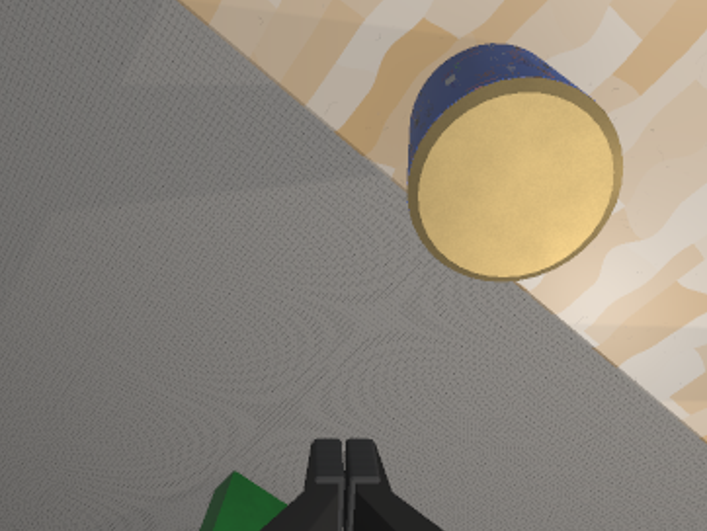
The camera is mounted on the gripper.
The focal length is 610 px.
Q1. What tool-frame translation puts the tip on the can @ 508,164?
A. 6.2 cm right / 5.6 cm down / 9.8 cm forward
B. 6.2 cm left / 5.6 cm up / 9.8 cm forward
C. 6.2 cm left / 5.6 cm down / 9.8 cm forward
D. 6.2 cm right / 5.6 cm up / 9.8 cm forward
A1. D

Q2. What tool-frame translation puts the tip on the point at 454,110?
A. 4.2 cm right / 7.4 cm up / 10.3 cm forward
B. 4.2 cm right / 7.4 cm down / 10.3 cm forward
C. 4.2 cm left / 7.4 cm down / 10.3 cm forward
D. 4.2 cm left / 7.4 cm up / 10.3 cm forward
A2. A

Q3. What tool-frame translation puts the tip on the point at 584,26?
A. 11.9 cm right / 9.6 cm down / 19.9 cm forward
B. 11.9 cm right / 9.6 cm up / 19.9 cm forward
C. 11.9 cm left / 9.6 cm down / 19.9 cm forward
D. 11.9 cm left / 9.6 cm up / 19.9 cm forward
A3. B

